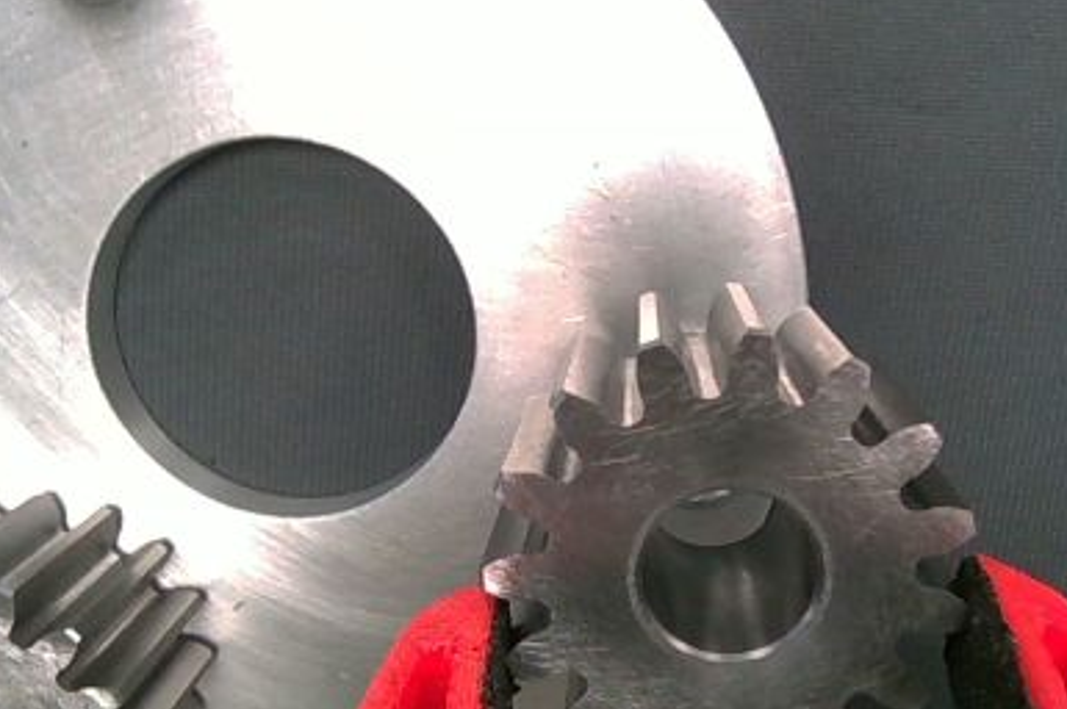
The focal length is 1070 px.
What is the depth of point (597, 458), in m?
0.085
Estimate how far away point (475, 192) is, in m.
0.133
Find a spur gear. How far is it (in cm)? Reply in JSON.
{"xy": [727, 538], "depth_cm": 10.7}
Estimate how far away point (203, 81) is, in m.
0.130
